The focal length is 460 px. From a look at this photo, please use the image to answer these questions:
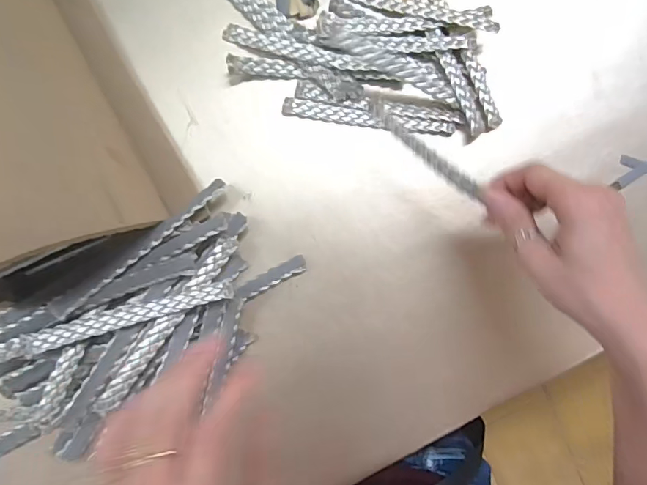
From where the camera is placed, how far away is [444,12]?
35.0 cm

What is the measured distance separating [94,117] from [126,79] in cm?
6.0

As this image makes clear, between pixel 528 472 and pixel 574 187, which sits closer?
pixel 574 187

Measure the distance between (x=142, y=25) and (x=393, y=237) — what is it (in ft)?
0.802

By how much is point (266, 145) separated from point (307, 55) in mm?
74

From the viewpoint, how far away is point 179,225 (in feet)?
1.081

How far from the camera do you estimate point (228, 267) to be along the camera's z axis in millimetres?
346

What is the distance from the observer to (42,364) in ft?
1.112

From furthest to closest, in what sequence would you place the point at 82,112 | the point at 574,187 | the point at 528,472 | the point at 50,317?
the point at 528,472
the point at 50,317
the point at 82,112
the point at 574,187

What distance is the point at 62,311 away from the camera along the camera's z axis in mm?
316

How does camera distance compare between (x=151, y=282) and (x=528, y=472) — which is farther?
(x=528, y=472)

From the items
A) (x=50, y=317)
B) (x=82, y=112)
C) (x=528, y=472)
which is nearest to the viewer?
(x=82, y=112)

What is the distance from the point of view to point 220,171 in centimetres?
35.5

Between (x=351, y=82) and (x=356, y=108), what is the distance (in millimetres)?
20

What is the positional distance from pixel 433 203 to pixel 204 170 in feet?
0.579

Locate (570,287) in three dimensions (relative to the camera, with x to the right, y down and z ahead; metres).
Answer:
(0.142, 0.026, 0.253)

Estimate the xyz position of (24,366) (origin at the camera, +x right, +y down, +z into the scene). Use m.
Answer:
(-0.205, 0.086, 0.338)

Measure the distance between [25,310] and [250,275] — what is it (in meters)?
0.146

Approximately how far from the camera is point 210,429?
0.221 metres

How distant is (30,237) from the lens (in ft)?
0.867

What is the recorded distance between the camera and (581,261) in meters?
0.249

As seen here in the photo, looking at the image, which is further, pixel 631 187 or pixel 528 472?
pixel 528 472

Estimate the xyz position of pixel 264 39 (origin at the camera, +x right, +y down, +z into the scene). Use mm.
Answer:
(-44, -152, 350)
